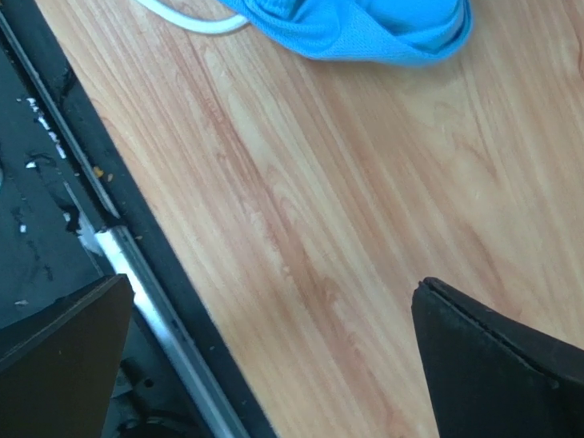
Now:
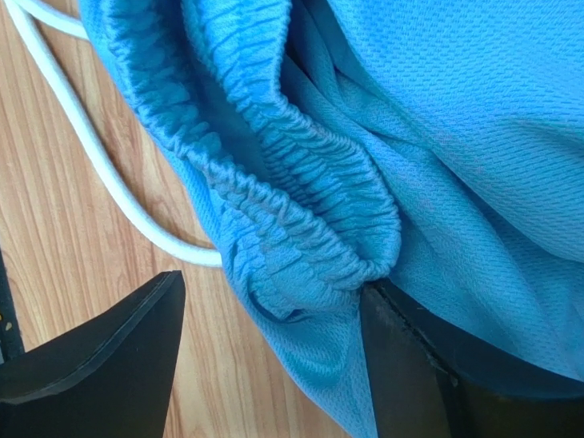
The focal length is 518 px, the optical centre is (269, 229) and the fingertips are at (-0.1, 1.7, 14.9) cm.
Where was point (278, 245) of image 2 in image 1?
out of view
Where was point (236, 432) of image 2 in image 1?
[297, 156]
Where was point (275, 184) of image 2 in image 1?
out of view
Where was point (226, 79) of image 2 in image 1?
out of view
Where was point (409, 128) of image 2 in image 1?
out of view
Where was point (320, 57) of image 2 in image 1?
out of view
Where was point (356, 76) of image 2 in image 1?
out of view
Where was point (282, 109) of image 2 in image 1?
out of view
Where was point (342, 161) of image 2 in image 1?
out of view
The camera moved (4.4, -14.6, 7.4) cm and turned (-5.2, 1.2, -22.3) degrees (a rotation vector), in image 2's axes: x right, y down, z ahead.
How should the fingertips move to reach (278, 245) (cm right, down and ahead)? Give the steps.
In image 1: out of view, so can't triangulate
Estimated depth ≈ 14.6 cm
Right of the camera = (x - centre x) · depth / focal length = (278 - 269) · 14.6 / 518 = 0.3 cm
Down from the camera = (y - centre y) · depth / focal length = (245 - 229) · 14.6 / 518 = 0.5 cm
From the fingertips = (right, down, depth) - fingertips = (0.3, 0.5, 14.6) - (-0.1, 1.7, 14.9) = (0.4, -1.2, -0.3) cm
Would the fingertips close on that exact spot? maybe
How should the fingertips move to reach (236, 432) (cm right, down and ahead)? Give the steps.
In image 1: (297, 156)
Lens distortion: small
With the camera's turn undone = (297, 156) rotated by (5.2, -1.2, 22.3) degrees = (322, 123)
Disparity in y = 123 - 432 = -309 px
Pixels from centre = 123 - 229 = -106 px
Depth = (focal length · move down - pixels from centre · move ahead) / disparity = (518 · (-14.6) - (-106) · 7.4) / (-309) = (-7562.8 - (-784.4)) / (-309) = -6778.4 / (-309) = 21.9 cm
Right of the camera = (x - centre x) · depth / focal length = (236 - 269) · 21.9 / 518 = -1.4 cm
Down from the camera = (y - centre y) · depth / focal length = (432 - 229) · 21.9 / 518 = 8.6 cm
From the fingertips = (right, down, depth) - fingertips = (-1.4, 8.6, 21.9) - (-0.1, 1.7, 14.9) = (-1.3, 6.9, 7.0) cm
Would the fingertips close on that exact spot? no
